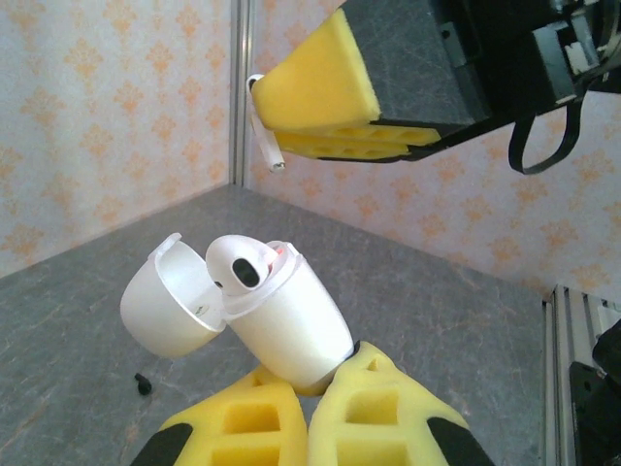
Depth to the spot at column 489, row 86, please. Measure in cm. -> Close to 13.2 centimetres.
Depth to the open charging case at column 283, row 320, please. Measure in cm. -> Close to 7.2 centimetres.
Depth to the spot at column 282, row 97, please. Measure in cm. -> Close to 12.0 centimetres.
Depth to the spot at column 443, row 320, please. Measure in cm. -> Close to 57.2 centimetres.
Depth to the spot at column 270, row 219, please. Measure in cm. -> Close to 79.4 centimetres.
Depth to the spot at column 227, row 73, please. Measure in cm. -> Close to 83.5 centimetres.
